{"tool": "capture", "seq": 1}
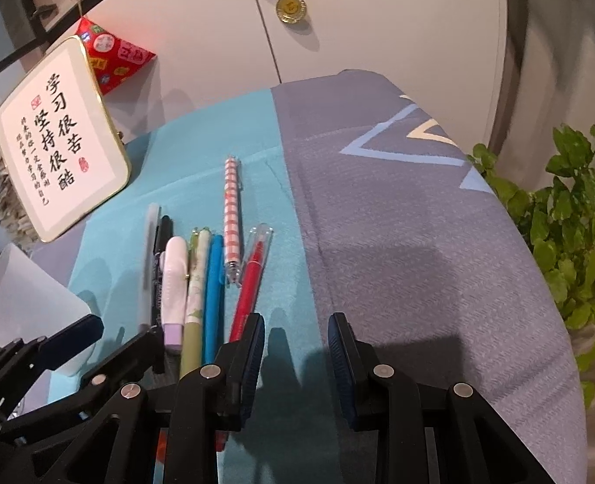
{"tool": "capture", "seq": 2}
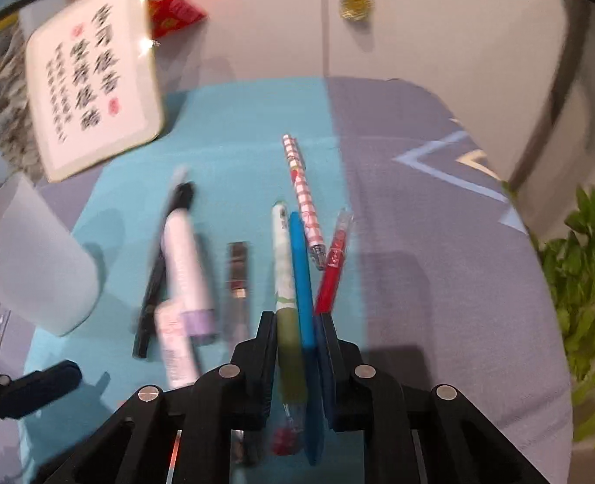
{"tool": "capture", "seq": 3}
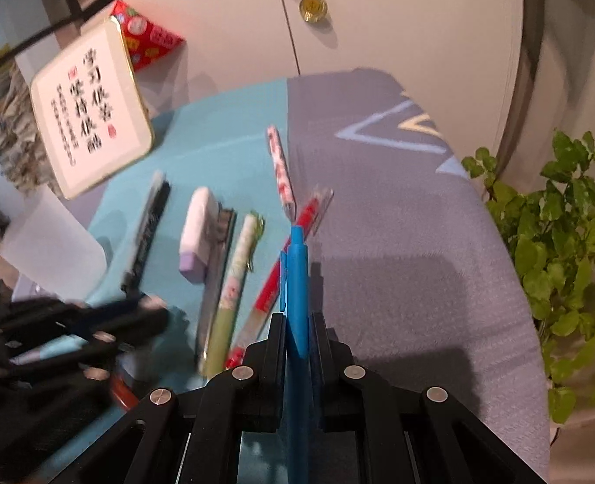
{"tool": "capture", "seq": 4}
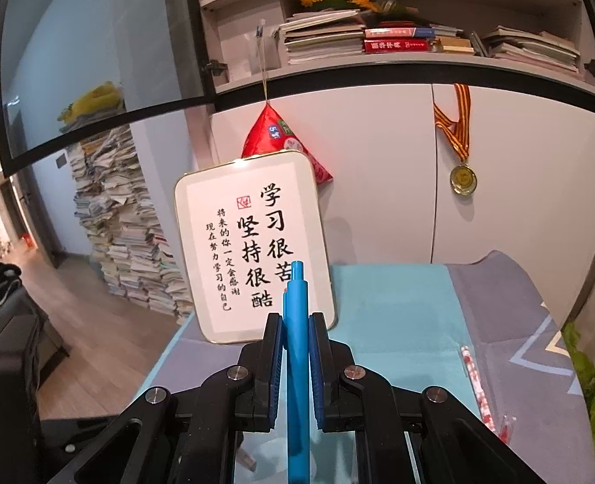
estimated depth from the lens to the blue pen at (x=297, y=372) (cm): 10.7
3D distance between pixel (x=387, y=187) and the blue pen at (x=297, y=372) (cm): 52.0
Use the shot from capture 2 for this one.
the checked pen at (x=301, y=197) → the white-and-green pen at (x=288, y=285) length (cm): 7.0
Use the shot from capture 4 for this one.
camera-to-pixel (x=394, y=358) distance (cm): 28.8
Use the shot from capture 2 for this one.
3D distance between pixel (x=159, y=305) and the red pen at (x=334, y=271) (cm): 10.7
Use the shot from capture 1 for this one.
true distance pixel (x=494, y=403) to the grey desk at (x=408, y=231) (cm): 11.7
